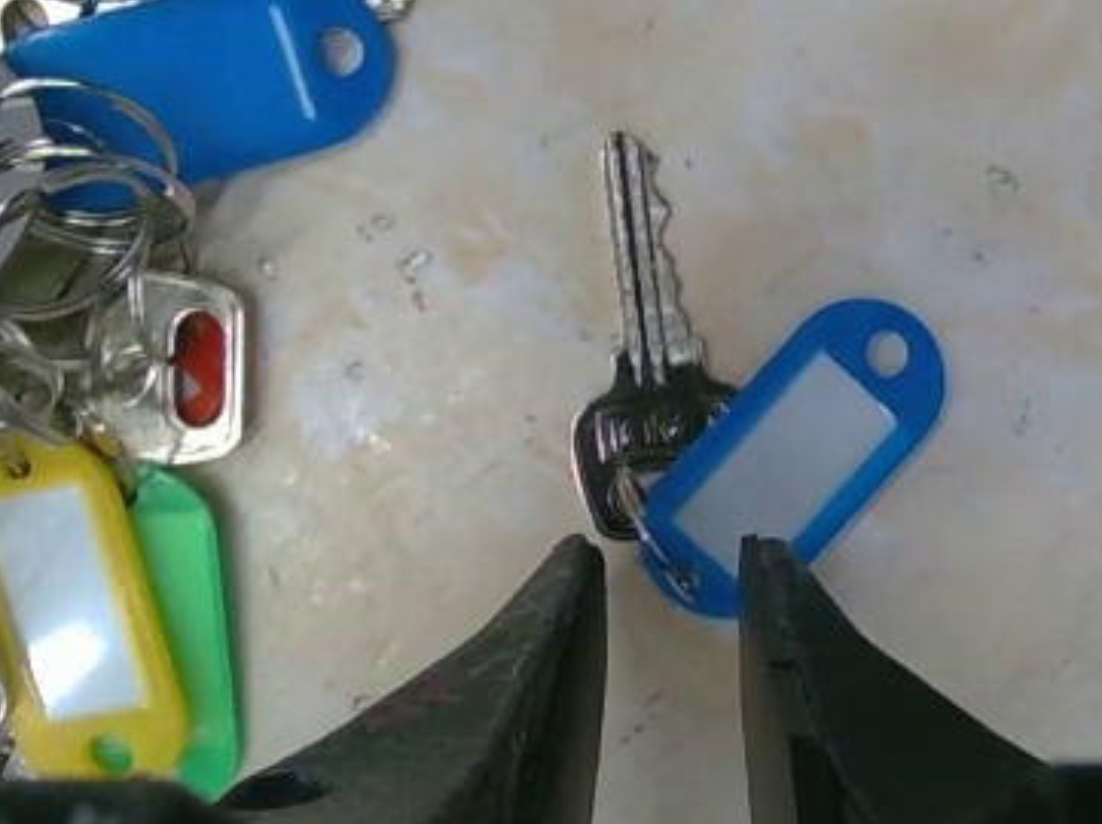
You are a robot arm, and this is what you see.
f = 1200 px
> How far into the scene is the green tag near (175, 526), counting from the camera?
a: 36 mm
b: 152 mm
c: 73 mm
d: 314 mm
b
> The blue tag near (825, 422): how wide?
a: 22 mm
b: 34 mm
a
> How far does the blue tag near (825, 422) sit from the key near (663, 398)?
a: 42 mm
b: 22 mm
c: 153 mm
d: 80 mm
b
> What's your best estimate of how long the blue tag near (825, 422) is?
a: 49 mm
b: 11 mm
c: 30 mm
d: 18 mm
a
